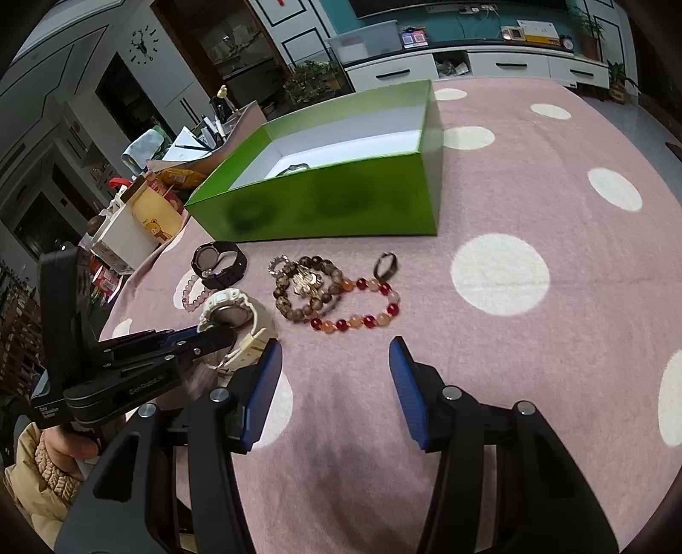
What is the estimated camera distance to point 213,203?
24.7cm

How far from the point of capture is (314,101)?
1.56m

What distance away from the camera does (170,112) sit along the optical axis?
6.894 ft

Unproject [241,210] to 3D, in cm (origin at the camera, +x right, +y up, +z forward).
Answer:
(-9.5, 6.6, 24.4)

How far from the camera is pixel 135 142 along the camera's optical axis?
1.569 ft

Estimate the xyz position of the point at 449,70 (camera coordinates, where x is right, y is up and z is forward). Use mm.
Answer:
(747, 1382, 1225)

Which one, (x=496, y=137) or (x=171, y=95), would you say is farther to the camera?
(x=171, y=95)

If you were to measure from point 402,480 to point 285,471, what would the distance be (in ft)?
0.24

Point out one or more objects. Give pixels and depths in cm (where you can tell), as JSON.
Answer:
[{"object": "small dark ring", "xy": [386, 264]}, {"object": "green box", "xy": [341, 205], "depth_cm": 19.9}]

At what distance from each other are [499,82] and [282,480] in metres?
0.66

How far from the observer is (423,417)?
0.227 ft

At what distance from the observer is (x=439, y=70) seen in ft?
4.07

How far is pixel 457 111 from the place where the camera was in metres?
0.31

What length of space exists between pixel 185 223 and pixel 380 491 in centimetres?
51.3

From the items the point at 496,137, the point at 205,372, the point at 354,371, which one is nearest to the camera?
the point at 354,371

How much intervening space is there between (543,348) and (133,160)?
2.661 feet

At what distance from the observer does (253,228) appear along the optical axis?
0.869ft

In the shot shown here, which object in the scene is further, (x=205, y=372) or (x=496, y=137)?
(x=496, y=137)
